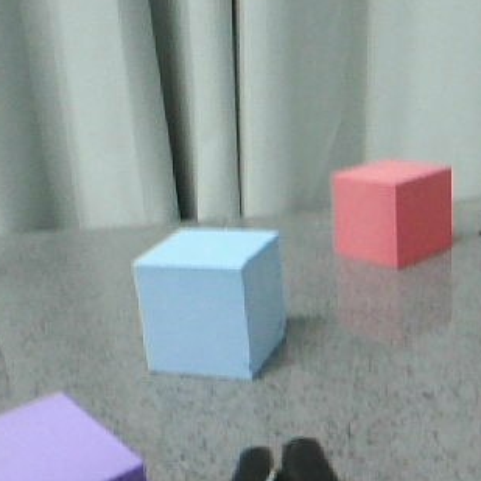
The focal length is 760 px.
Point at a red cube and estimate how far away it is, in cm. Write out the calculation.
Location: (391, 201)
Opposite edges: (333, 215), (451, 212)
Size in the image = √((451 - 333)² + (215 - 212)²) = 118 px
True size ≈ 8.4 cm
Depth = focal length · true size / size in the image = 760 · 8.4 / 118 = 54.1 cm
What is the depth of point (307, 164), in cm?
70.5
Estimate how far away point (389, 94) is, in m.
0.70
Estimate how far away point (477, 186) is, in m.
0.70
